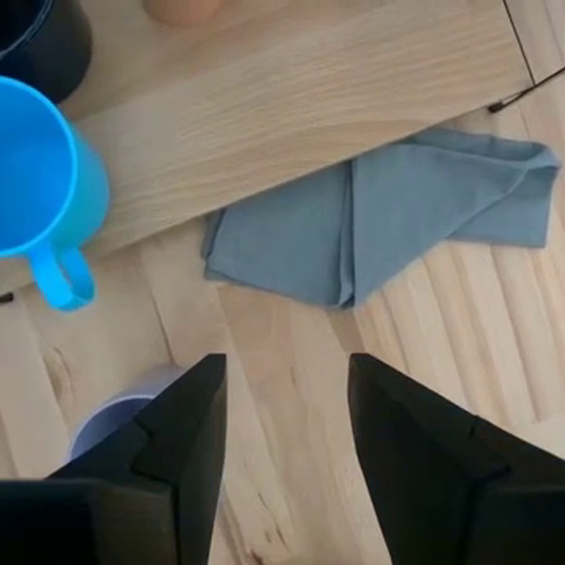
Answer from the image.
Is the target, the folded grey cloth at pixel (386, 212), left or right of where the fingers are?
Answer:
Right
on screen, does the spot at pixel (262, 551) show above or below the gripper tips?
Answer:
Below
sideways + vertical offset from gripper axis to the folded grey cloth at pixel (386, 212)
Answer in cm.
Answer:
Right by 9.0 centimetres; down by 2.5 centimetres
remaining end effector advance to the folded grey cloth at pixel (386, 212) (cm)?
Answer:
27.2 centimetres
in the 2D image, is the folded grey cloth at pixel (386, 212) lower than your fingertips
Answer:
No
